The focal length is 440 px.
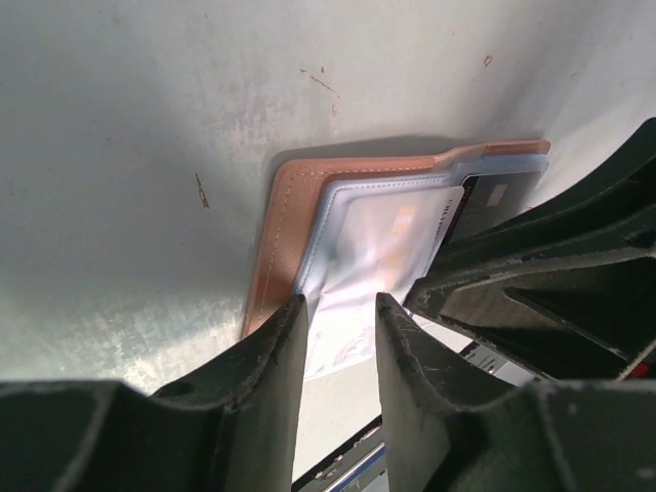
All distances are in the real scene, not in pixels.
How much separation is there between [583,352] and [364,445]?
0.205 meters

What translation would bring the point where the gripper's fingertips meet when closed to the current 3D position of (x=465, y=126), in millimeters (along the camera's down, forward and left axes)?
(-63, 11, -47)

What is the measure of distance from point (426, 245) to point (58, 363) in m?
0.126

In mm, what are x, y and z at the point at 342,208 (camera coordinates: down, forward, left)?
(-11, 132, -5)

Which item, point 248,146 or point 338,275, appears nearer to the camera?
point 248,146

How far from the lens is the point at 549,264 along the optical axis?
154mm

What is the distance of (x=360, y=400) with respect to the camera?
0.268 meters

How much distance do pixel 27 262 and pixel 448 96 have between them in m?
0.125

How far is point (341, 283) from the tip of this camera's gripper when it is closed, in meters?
0.008

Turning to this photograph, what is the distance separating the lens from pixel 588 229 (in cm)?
16.6

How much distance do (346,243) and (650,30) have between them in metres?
0.209

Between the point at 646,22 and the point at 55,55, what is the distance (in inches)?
10.09

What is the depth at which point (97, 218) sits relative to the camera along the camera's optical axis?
0.092 m

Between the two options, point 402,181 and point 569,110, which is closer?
point 402,181

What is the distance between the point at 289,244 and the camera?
0.429 ft

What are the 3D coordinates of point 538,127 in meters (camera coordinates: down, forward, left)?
(-0.055, 0.201, -0.098)

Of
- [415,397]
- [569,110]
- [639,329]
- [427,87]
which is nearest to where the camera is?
[415,397]

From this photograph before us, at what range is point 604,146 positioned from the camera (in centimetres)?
28.0

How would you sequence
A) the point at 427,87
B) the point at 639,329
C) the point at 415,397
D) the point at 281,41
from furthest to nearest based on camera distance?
the point at 639,329 > the point at 427,87 > the point at 281,41 > the point at 415,397

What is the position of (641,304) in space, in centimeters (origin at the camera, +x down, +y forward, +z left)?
(2.2, 15.7, -11.6)

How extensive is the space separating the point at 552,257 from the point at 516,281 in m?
0.017

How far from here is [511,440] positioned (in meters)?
0.036

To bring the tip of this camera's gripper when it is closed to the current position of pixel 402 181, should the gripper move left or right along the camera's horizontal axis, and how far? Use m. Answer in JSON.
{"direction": "right", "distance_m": 0.020}

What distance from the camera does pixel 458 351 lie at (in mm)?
351

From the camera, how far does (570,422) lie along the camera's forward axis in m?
0.031

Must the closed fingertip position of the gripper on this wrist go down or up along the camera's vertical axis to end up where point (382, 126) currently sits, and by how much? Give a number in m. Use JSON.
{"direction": "up", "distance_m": 0.054}
